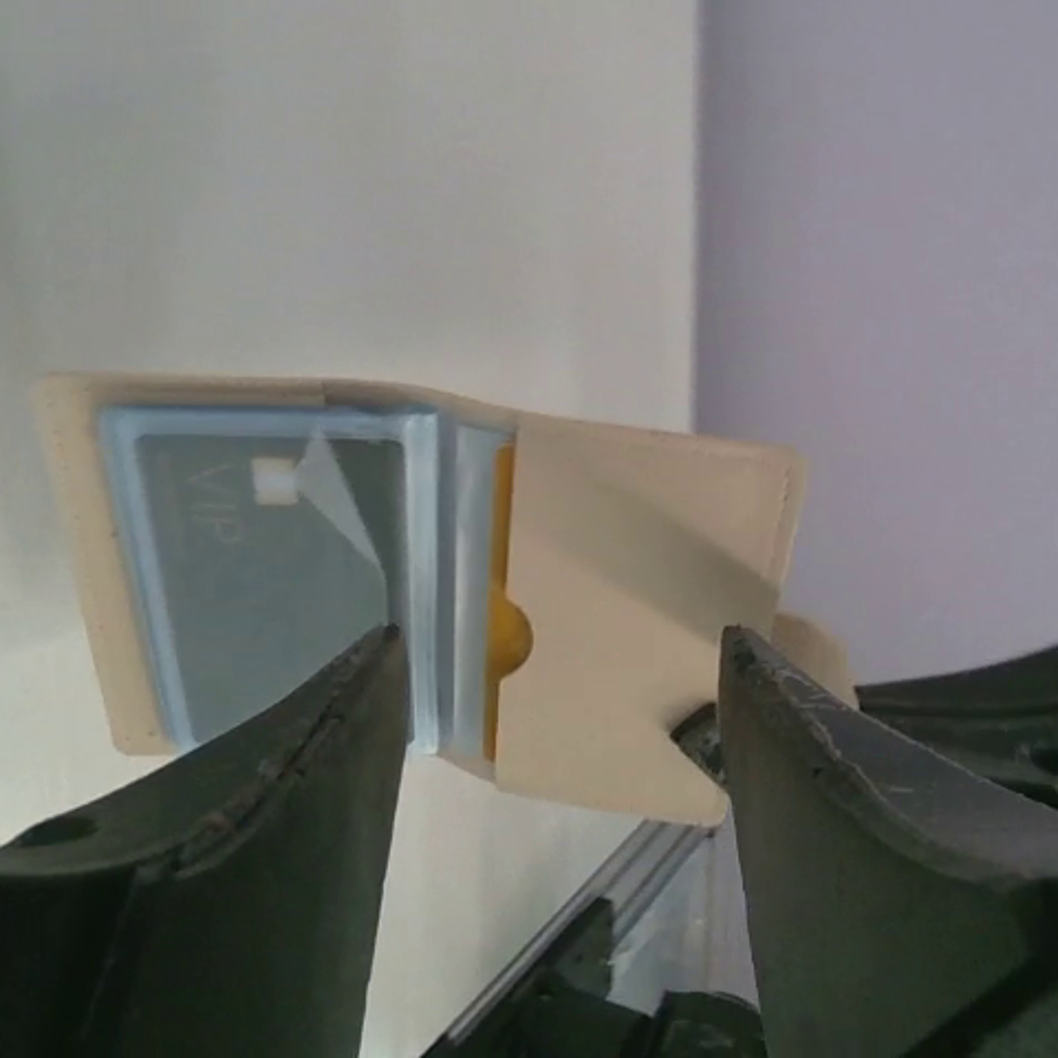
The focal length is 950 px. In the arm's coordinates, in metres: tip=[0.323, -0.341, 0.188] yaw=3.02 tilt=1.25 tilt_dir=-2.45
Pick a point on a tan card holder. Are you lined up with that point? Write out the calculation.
Tan card holder: pixel (646, 534)
Going straight down, the gripper lands at: (105, 594)
Error right in the picture ≈ 0.053 m
Error up in the picture ≈ 0.012 m
Picture right, in the arm's axes = (cos(yaw), sin(yaw)) = (cos(3.02), sin(3.02)) = (-0.993, 0.121)
Picture up, in the arm's axes = (-sin(yaw), cos(yaw)) = (-0.121, -0.993)
Move = error right × picture right + error up × picture up = 0.053 × (-0.993, 0.121) + 0.012 × (-0.121, -0.993) = (-0.054, -0.006) m
Goal = tip + move = (0.323, -0.341) + (-0.054, -0.006) = (0.269, -0.347) m
Length of the move = √((-0.054)² + (-0.006)²) = 0.054 m
Lined up (within 0.02 m)? 0.054 ≥ 0.02, so no
